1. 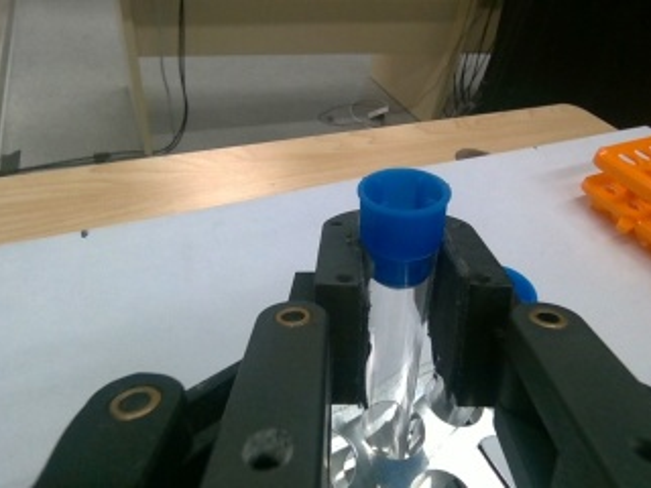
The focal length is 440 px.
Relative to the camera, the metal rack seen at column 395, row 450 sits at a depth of 0.097 metres.
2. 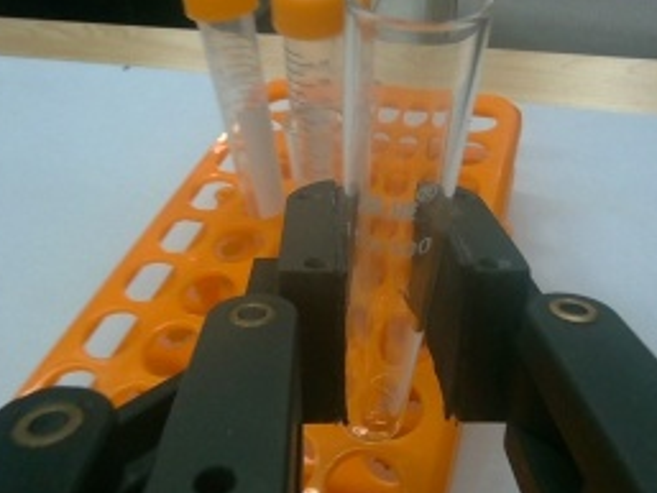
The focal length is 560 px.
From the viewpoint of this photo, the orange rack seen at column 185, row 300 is 0.183 metres away.
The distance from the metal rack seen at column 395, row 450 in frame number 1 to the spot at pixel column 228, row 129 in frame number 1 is 1.746 metres.
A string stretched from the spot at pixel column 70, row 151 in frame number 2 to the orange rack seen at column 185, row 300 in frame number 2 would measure 0.208 metres.
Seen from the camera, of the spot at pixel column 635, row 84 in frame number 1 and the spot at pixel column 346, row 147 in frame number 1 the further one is the spot at pixel column 635, row 84 in frame number 1.
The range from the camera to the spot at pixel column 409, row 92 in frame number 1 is 1.960 metres.
